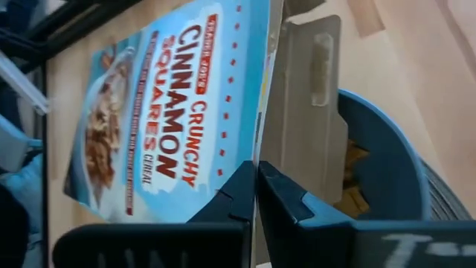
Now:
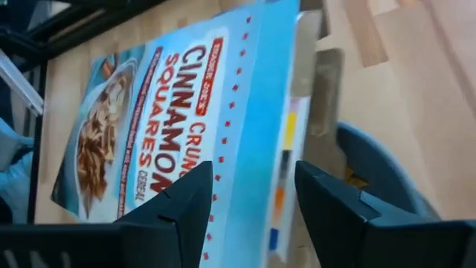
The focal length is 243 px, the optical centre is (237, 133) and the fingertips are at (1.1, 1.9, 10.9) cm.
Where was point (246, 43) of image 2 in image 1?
[240, 16]
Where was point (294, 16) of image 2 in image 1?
out of view
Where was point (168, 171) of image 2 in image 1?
[173, 152]
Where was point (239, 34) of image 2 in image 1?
[232, 8]
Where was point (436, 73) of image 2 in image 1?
[436, 38]
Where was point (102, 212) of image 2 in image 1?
[111, 200]
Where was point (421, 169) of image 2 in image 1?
[423, 134]
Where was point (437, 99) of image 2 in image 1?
[438, 65]
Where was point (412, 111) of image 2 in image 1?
[412, 79]
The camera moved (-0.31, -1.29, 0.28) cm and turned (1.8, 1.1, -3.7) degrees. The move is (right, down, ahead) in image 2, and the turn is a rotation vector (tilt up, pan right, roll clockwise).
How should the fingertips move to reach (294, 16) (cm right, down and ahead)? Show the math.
Same point in image 1: out of view, so can't triangulate
Depth: about 12.5 cm
Right of the camera = (x - centre x) * depth / focal length = (294 - 237) * 12.5 / 243 = 2.9 cm
Down from the camera = (y - centre y) * depth / focal length = (16 - 133) * 12.5 / 243 = -6.0 cm
Offset = (right, down, depth) - fingertips = (2.9, -6.0, 12.5) - (1.1, 1.9, 10.9) = (1.8, -7.9, 1.6) cm
Is that point where the fingertips would close? no
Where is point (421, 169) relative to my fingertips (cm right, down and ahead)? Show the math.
Same point in image 1: (423, 134)
Lens distortion: small
With the camera's turn undone = (423, 134) rotated by (-1.8, -1.1, 3.7) degrees = (415, 153)
Shift in y = 153 - 169 = -16 px
Pixels from centre = 153 - 133 = 20 px
Depth = (focal length * move down - pixels from centre * move ahead) / shift = (243 * (-1.29) - 20 * 0.28) / (-16) = (-313.47 - 5.6) / (-16) = -319.07 / (-16) = 19.9 cm
Right of the camera: about 15.3 cm
Down from the camera: about 3.0 cm
Offset = (right, down, depth) - fingertips = (15.3, 3.0, 19.9) - (1.1, 1.9, 10.9) = (14.2, 1.1, 9.0) cm
Is that point where the fingertips would close? no
